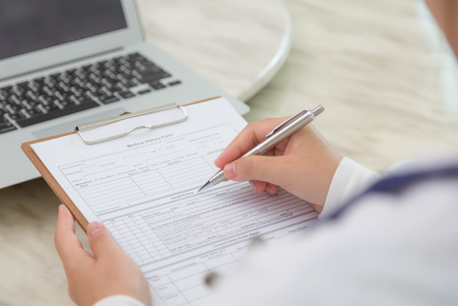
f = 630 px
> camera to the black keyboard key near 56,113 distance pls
Roughly 75.3cm.
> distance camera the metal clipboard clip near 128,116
I'd estimate 70.4cm.
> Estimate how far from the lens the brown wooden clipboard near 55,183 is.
Estimated at 62.0cm.
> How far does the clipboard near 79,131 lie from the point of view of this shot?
It's about 67.6cm away.
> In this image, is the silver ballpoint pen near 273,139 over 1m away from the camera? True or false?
False.
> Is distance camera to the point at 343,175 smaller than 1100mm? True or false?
True.
